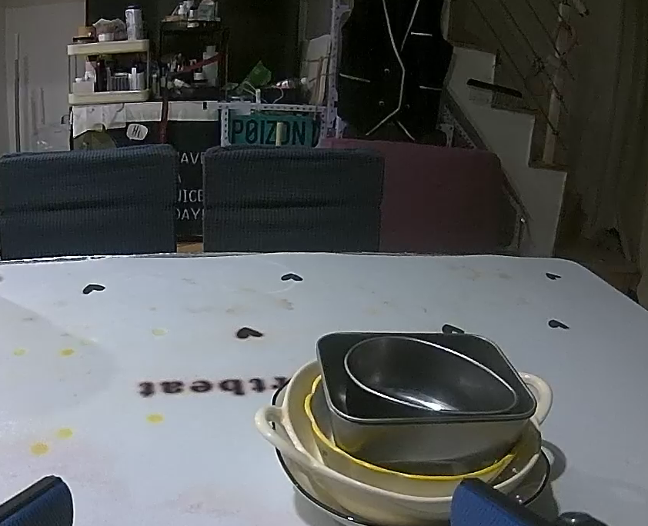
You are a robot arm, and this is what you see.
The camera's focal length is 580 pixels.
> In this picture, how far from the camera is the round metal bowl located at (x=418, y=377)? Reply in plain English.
The round metal bowl located at (x=418, y=377) sits 39.9 centimeters from the camera.
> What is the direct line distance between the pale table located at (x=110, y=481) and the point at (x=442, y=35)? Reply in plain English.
Between the pale table located at (x=110, y=481) and the point at (x=442, y=35), the distance is 217.9 centimeters.
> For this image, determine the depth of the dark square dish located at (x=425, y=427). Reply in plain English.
The camera is separated from the dark square dish located at (x=425, y=427) by 32.6 centimeters.
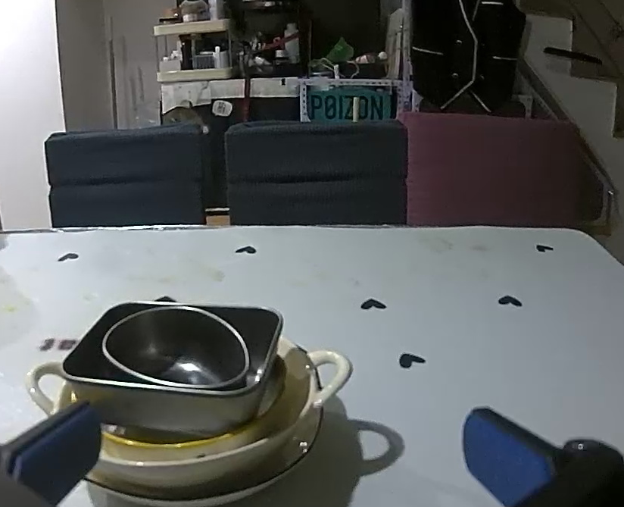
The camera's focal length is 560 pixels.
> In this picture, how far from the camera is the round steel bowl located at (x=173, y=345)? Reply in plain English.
The round steel bowl located at (x=173, y=345) sits 39.4 centimeters from the camera.
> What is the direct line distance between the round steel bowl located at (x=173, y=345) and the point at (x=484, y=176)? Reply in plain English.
Between the round steel bowl located at (x=173, y=345) and the point at (x=484, y=176), the distance is 183.0 centimeters.
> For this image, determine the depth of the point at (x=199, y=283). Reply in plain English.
The camera is separated from the point at (x=199, y=283) by 66.6 centimeters.
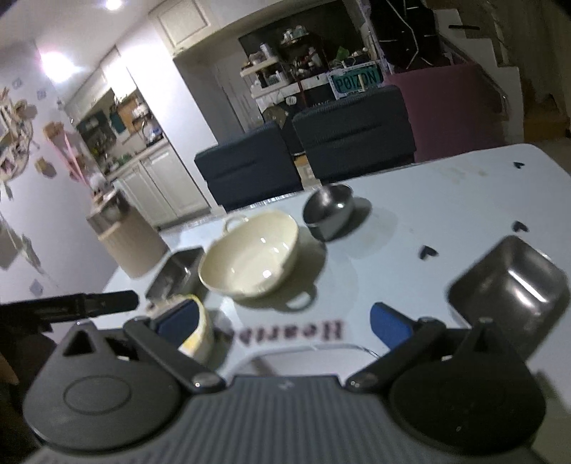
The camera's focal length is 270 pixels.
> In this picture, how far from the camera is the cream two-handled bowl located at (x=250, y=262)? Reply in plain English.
The cream two-handled bowl located at (x=250, y=262) sits 48.4 centimeters from the camera.
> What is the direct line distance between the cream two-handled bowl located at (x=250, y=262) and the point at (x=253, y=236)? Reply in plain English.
Between the cream two-handled bowl located at (x=250, y=262) and the point at (x=253, y=236), the distance is 4.9 centimeters.
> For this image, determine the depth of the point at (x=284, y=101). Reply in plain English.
The camera is separated from the point at (x=284, y=101) by 185.9 centimeters.
